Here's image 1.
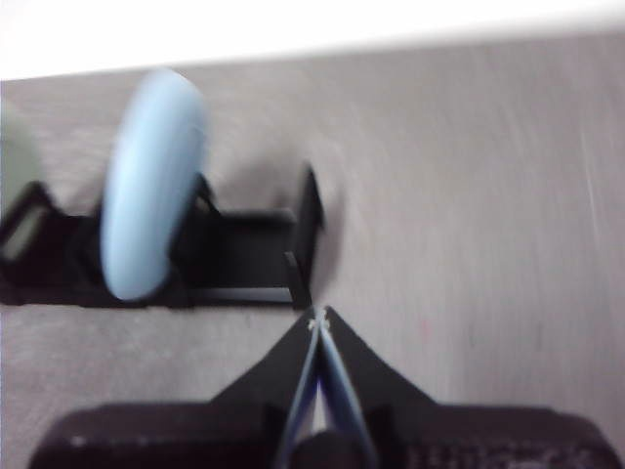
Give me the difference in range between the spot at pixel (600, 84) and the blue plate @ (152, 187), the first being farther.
Around 286 mm.
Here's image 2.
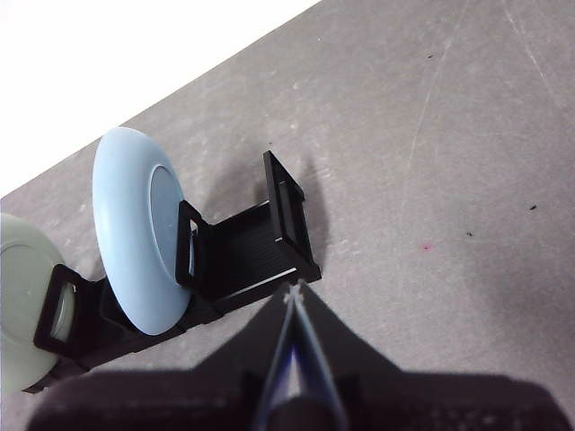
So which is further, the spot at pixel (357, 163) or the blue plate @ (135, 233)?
The spot at pixel (357, 163).
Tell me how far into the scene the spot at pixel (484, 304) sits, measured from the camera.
Around 309 mm.
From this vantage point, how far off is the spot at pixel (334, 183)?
Around 451 mm.
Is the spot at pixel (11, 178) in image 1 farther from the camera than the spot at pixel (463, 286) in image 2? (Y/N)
Y.
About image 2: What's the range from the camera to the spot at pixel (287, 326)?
Around 104 mm.
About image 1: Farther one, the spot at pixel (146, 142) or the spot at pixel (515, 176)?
The spot at pixel (515, 176).
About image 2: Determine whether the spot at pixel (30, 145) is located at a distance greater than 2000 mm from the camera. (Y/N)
N.
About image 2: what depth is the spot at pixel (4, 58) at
Around 696 mm.
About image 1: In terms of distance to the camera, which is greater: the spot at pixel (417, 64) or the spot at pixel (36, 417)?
The spot at pixel (417, 64).
